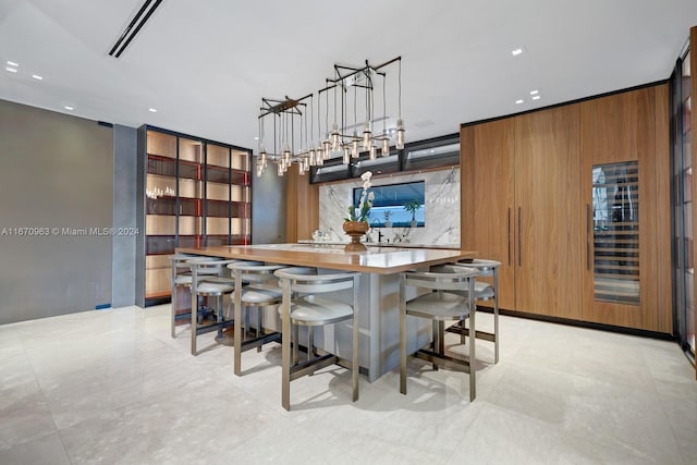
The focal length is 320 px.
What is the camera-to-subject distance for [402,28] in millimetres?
2473

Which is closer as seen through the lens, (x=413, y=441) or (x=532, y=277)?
(x=413, y=441)

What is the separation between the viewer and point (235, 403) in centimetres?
207

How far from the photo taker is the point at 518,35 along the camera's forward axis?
2557 mm

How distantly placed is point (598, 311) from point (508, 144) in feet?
7.48

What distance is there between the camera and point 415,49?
276cm

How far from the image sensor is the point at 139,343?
10.5 ft

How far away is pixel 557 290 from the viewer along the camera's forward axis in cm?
388

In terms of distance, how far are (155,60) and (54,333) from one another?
10.2 ft

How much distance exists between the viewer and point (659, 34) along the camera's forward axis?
255cm

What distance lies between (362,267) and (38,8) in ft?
9.66

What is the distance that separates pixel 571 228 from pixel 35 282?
6641 millimetres

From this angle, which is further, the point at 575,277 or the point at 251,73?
the point at 575,277

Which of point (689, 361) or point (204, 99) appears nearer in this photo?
point (689, 361)

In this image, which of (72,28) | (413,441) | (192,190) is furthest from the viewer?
(192,190)

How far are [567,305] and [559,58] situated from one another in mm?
2707

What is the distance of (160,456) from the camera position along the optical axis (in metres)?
1.58

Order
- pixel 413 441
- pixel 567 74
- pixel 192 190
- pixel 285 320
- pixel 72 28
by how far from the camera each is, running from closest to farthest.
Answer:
pixel 413 441 < pixel 285 320 < pixel 72 28 < pixel 567 74 < pixel 192 190

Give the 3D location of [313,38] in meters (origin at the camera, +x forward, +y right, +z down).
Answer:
(2.60, -0.29, -1.58)

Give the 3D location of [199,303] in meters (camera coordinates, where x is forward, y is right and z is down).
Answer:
(4.31, -2.01, 0.96)

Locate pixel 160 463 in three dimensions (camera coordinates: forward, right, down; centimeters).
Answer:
(154, -91, 111)

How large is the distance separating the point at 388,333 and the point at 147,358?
2.13 meters

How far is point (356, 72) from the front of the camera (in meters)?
3.03
